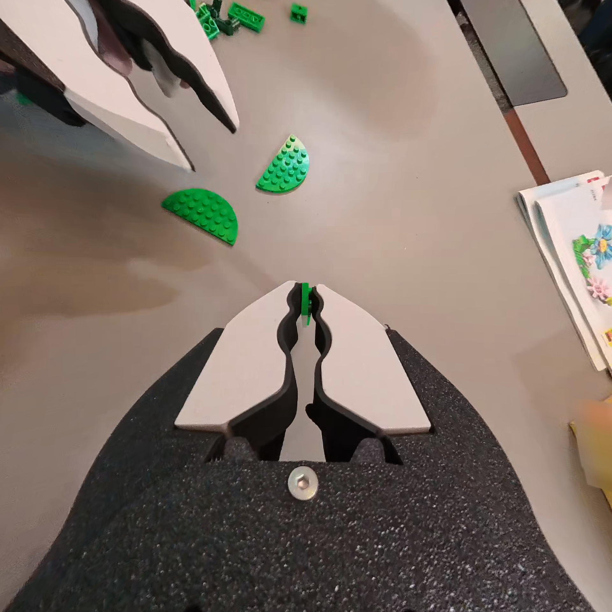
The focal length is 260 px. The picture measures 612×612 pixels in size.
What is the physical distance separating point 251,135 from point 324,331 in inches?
8.72

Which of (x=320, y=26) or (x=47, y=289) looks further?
(x=320, y=26)

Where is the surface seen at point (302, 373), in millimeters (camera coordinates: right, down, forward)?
(-3, 54, 205)

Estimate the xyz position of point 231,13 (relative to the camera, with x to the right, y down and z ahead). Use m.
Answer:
(-0.071, -0.278, 0.243)

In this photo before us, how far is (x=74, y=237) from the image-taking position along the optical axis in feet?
0.63

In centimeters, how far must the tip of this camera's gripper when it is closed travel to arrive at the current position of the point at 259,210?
11.4

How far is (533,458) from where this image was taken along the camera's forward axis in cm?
22.7

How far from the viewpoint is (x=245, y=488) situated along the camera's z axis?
0.05 metres

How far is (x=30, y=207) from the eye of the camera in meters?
0.19

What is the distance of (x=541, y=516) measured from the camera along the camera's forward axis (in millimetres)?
219

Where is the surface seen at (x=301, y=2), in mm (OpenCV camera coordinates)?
(-5, -317, 268)

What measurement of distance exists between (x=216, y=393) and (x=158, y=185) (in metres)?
0.21

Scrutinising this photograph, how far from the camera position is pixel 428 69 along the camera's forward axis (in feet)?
0.93

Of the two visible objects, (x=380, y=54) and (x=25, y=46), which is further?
(x=380, y=54)

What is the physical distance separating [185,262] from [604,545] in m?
0.43

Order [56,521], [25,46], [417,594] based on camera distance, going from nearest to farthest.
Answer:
[417,594] → [25,46] → [56,521]

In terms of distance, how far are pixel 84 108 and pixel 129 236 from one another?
9.3cm

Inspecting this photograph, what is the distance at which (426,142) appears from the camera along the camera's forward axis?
0.27 m

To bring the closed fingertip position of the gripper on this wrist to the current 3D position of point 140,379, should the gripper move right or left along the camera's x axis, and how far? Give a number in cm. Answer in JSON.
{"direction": "left", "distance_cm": 11.9}

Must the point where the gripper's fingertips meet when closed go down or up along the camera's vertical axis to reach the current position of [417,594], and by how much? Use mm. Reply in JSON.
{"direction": "down", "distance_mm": 52}

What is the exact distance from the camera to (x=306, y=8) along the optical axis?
0.845 feet

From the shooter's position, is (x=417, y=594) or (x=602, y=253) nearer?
(x=417, y=594)

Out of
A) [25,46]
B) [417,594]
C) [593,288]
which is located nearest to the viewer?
[417,594]

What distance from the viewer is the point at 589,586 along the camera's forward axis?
215mm

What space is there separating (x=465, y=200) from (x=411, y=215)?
0.216ft

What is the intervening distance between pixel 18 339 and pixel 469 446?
10.23 inches

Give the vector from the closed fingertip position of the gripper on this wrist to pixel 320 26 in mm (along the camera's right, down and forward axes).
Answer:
(15, -282, 124)
